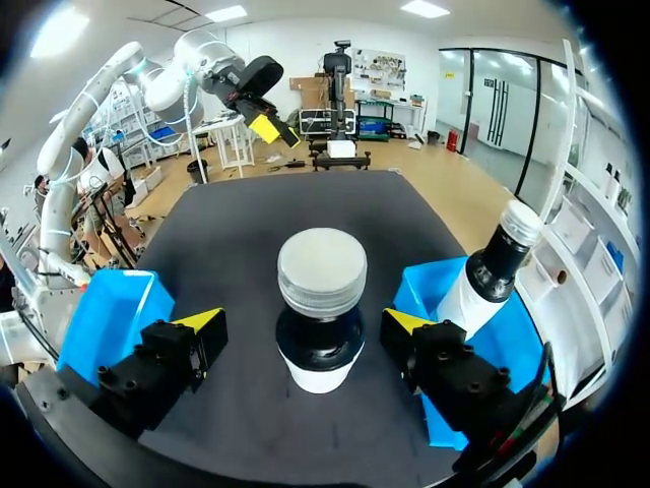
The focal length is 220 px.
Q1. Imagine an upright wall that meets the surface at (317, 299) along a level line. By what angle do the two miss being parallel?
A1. 10 deg

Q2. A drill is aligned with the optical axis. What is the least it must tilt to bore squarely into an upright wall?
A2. 42 deg

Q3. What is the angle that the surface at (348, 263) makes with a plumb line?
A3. 86 deg

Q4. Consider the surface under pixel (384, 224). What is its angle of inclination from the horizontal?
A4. 0 deg

